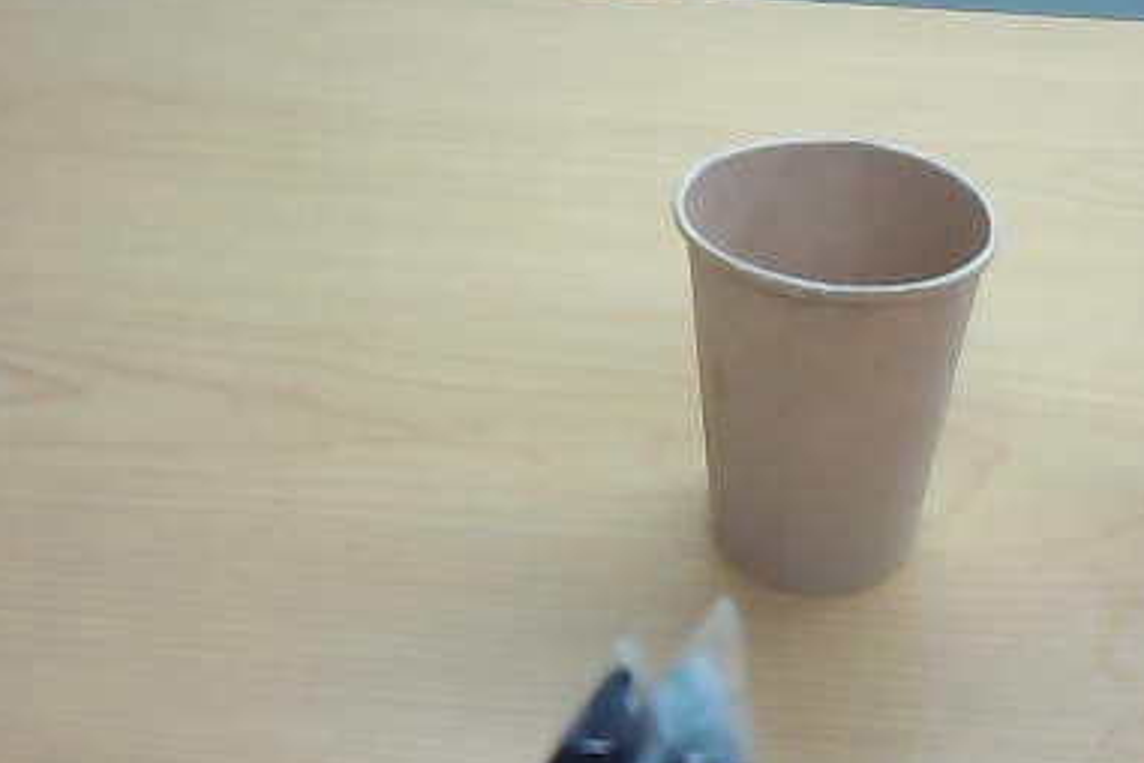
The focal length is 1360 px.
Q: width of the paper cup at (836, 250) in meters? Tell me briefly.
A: From the image, the width of the paper cup at (836, 250) is estimated at 0.058 m.
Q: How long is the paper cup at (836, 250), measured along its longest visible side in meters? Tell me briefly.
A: The object referred to as the paper cup at (836, 250) is roughly 0.109 m long.
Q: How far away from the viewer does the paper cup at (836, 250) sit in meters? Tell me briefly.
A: The distance from the camera to the paper cup at (836, 250) is 0.349 m.
